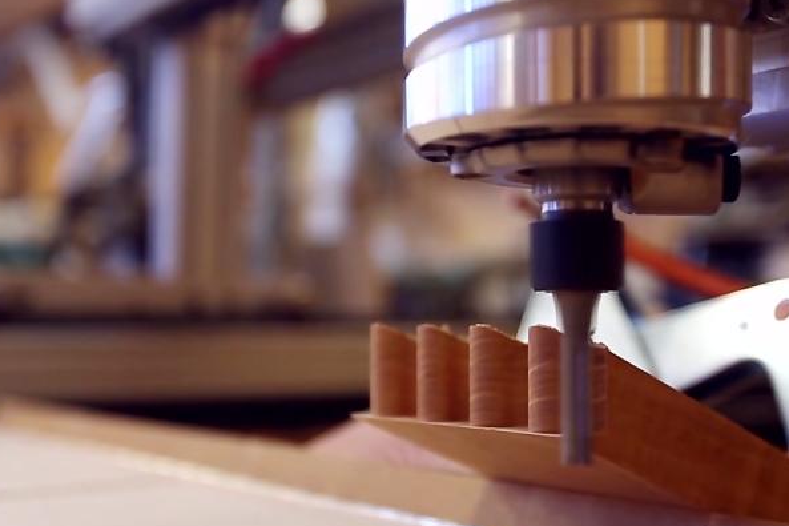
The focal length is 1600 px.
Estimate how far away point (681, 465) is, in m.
0.429
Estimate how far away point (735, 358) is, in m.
0.478
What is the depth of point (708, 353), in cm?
48.4
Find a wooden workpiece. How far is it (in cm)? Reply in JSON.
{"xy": [637, 448], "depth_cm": 41.8}
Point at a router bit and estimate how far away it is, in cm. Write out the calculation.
Pixel: (576, 281)
Edges: (576, 169), (576, 462)
Span in pixels = 462 - 169 = 293 px
True span ≈ 6.4 cm
Depth = focal length · true span / span in pixels = 1600 · 6.4 / 293 = 34.9 cm
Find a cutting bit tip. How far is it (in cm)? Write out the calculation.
Pixel: (576, 373)
Edges: (575, 465), (576, 292)
Span in pixels = √((576 - 575)² + (465 - 292)²) = 173 px
True span ≈ 3.8 cm
Depth = focal length · true span / span in pixels = 1600 · 3.8 / 173 = 35.1 cm
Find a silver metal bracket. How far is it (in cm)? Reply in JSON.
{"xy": [732, 344], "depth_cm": 47.9}
